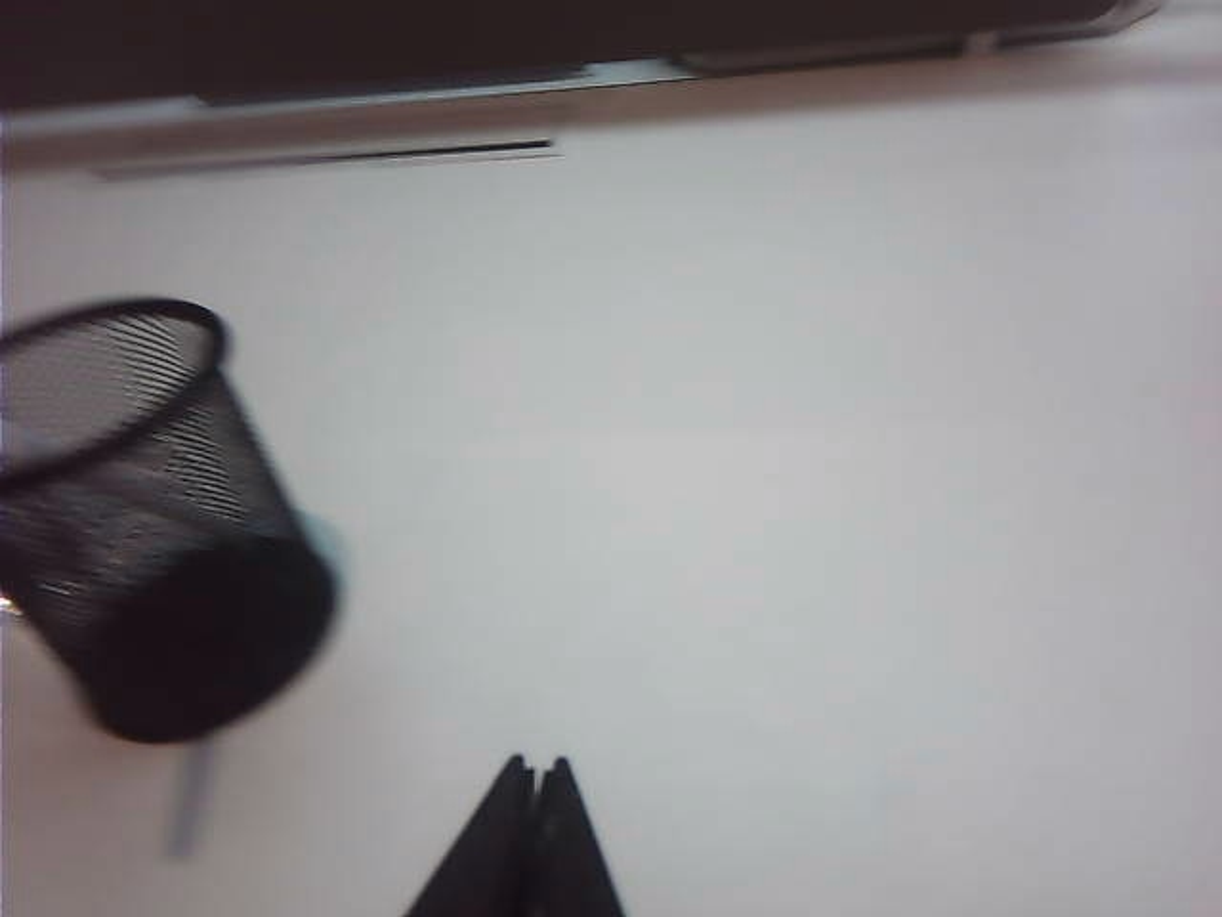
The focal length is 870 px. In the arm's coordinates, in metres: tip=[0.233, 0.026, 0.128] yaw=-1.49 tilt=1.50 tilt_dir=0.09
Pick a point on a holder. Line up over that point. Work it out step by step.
Holder: at (165, 524)
Going straight down, the gripper lands: below the picture
Error right in the picture ~ -0.123 m
Error up in the picture ~ 0.119 m
Picture right, in the arm's axes = (cos(yaw), sin(yaw)) = (cos(-1.49), sin(-1.49)) = (0.081, -0.997)
Picture up, in the arm's axes = (-sin(yaw), cos(yaw)) = (0.997, 0.081)
Move = error right * picture right + error up * picture up = -0.123 * (0.081, -0.997) + 0.119 * (0.997, 0.081) = (0.109, 0.132) m
Target = tip + move = (0.233, 0.026) + (0.109, 0.132) = (0.342, 0.158) m
Length of the move = sqrt(0.109**2 + 0.132**2) = 0.171 m
Already lined up (within 0.02 m)? 0.171 >= 0.02, so no
